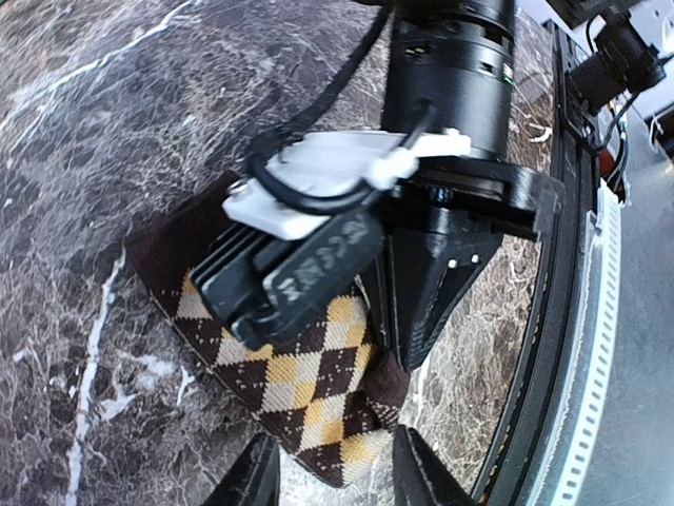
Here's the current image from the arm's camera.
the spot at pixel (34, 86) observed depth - 15.8 centimeters
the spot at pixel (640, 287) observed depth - 29.7 centimeters
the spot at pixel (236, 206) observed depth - 9.2 centimeters
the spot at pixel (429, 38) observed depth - 11.8 centimeters
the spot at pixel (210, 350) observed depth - 15.5 centimeters
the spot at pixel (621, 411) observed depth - 23.8 centimeters
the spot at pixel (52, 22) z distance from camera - 17.1 centimeters
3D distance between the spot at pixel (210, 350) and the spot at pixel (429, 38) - 16.1 centimeters
